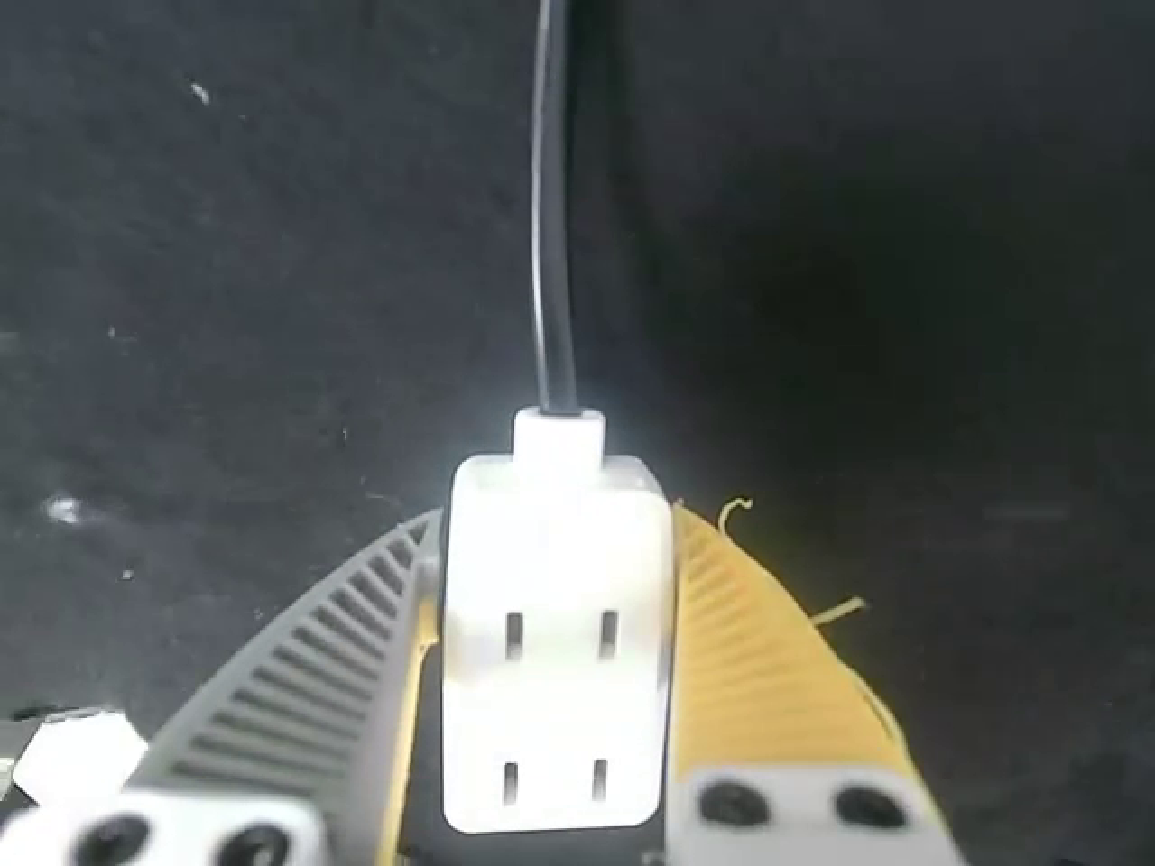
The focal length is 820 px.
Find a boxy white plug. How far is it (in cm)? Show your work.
Pixel: (560, 569)
Endpoints: (557, 417), (557, 827)
Apparent size = 827 - 417 = 410 px
True size ≈ 6.1 cm
Depth = focal length * true size / apparent size = 820 * 6.1 / 410 = 12.2 cm
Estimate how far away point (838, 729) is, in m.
0.085
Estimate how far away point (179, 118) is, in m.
0.105
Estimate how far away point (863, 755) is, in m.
0.082
